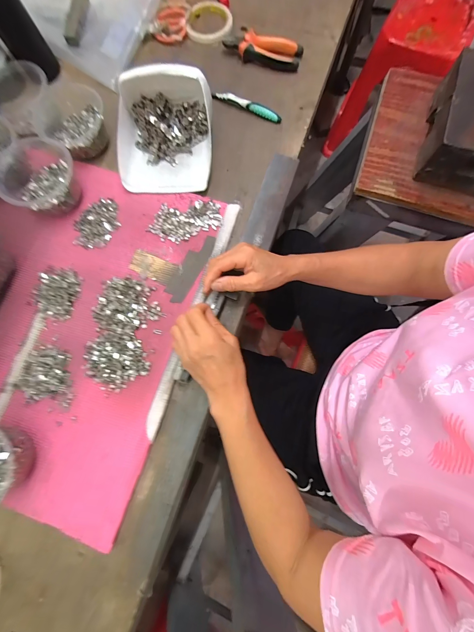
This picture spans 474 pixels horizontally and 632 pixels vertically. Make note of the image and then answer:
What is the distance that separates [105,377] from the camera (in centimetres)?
37.3

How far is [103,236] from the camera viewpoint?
421 millimetres

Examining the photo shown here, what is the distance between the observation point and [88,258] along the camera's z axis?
419 millimetres

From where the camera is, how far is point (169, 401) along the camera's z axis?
0.38 m

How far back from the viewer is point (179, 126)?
0.45m

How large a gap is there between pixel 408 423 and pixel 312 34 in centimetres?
70.7

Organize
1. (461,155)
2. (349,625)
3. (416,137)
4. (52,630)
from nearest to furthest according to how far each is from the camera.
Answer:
1. (349,625)
2. (52,630)
3. (461,155)
4. (416,137)

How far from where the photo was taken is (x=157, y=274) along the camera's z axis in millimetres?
411

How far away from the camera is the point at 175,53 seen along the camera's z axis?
0.52 metres

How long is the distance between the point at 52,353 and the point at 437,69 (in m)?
1.38

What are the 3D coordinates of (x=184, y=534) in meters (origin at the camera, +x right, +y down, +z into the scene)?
(-0.190, 0.781, 0.926)

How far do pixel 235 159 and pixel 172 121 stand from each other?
122mm

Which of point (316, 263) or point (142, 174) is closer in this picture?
point (316, 263)

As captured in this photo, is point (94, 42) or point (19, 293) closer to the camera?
point (19, 293)

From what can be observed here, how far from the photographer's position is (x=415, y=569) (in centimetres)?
18.2

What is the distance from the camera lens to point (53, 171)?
0.43 meters

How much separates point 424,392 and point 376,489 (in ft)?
0.36

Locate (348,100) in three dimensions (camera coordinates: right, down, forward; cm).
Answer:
(47.8, -92.3, 111.0)

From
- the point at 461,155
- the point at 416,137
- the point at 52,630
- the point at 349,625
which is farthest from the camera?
the point at 416,137

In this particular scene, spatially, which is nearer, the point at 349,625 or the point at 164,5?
the point at 349,625

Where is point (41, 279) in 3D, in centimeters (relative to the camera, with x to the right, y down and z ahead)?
(-30.6, -5.7, 40.5)

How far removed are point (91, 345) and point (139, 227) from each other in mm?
203

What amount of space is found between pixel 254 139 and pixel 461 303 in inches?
16.38
